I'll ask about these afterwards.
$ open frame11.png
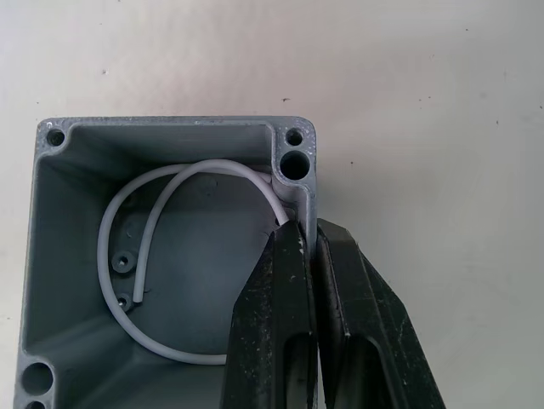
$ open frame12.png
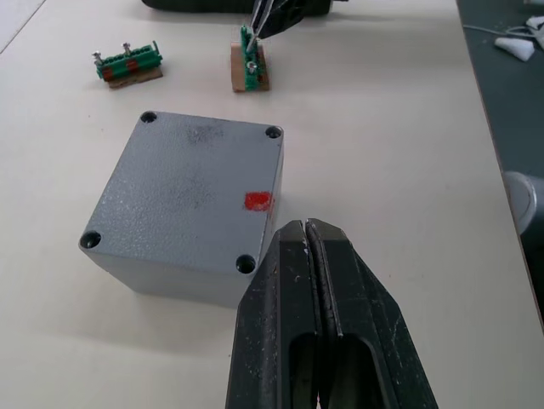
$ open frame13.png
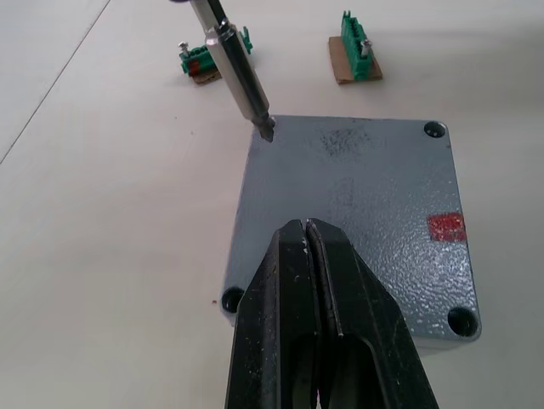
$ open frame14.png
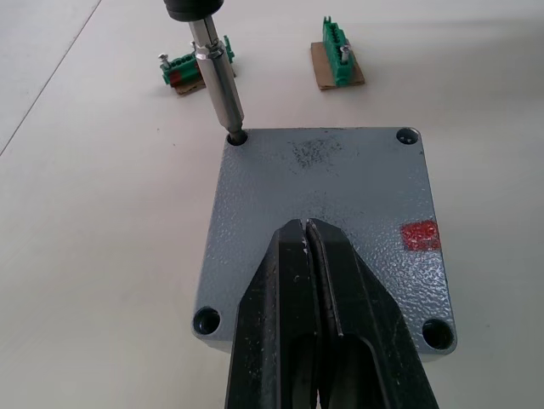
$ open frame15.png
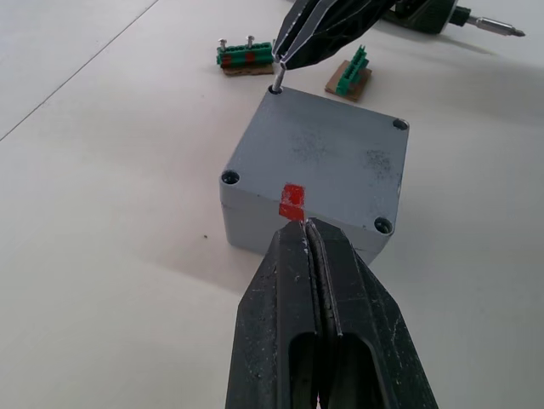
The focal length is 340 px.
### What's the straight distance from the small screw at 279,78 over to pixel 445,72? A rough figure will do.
20 centimetres

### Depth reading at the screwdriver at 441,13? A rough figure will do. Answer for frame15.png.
30 centimetres

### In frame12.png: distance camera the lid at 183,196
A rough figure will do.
14 centimetres

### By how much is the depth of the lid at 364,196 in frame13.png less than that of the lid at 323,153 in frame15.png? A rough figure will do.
4 centimetres

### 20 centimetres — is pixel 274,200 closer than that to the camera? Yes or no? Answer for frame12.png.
yes

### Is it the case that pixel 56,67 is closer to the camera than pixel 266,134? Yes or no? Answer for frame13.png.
no

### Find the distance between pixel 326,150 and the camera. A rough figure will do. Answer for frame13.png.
12 centimetres

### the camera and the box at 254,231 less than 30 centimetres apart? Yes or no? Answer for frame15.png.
yes

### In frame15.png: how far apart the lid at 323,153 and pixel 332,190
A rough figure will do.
2 centimetres

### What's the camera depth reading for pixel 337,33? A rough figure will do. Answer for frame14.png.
21 centimetres

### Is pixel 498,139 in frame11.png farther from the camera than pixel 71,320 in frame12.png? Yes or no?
no

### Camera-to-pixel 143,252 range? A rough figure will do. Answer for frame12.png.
12 centimetres

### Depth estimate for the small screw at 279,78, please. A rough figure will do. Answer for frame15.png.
17 centimetres

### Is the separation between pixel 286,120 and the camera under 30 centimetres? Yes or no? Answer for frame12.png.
yes

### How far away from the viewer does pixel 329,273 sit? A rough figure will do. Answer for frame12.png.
7 centimetres

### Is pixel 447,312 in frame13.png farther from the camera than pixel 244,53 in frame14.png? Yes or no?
no

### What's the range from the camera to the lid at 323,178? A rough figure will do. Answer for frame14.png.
11 centimetres

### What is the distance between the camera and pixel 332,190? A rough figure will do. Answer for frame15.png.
14 centimetres

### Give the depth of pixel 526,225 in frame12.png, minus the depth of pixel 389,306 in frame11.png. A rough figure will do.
25 centimetres

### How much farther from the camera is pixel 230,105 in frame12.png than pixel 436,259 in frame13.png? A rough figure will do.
15 centimetres

